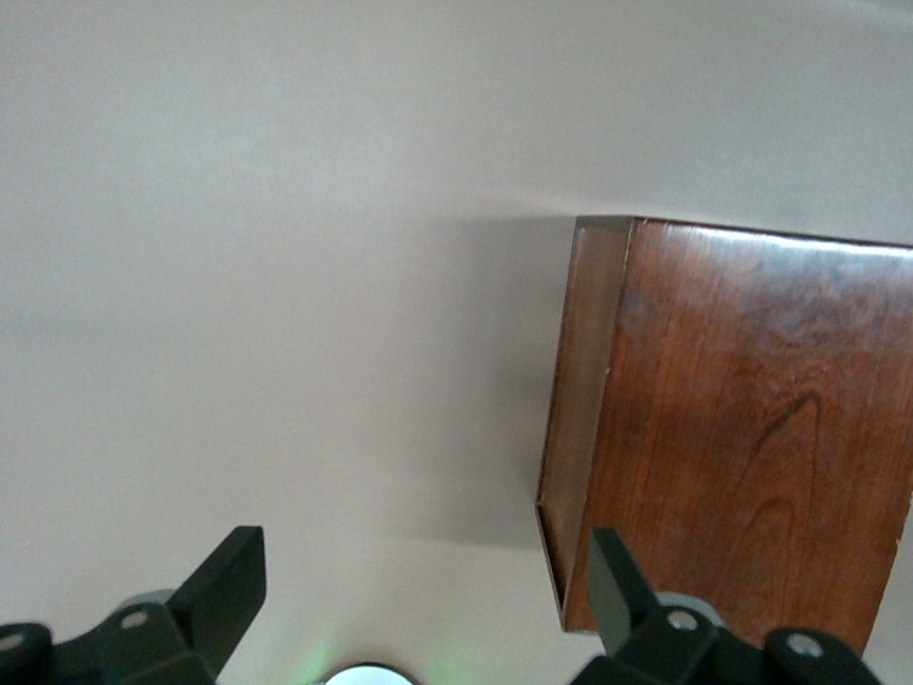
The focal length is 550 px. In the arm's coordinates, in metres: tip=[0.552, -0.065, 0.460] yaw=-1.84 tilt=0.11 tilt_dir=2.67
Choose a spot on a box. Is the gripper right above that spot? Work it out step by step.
Box: pixel (728, 444)
Going straight down, the gripper lands at: (460, 324)
Offset right in the image ~ 0.209 m
Offset up in the image ~ -0.066 m
Image right, in the arm's axes = (cos(yaw), sin(yaw)) = (cos(-1.84), sin(-1.84)) = (-0.266, -0.964)
Image up, in the arm's axes = (-sin(yaw), cos(yaw)) = (0.964, -0.266)
Move = offset right * image right + offset up * image up = 0.209 * (-0.266, -0.964) + (-0.066) * (0.964, -0.266) = (-0.119, -0.184) m
Target = tip + move = (0.552, -0.065) + (-0.119, -0.184) = (0.433, -0.249) m
Distance to move = sqrt((-0.119)**2 + (-0.184)**2) = 0.219 m
Lined up (within 0.02 m)? 0.219 >= 0.02, so no
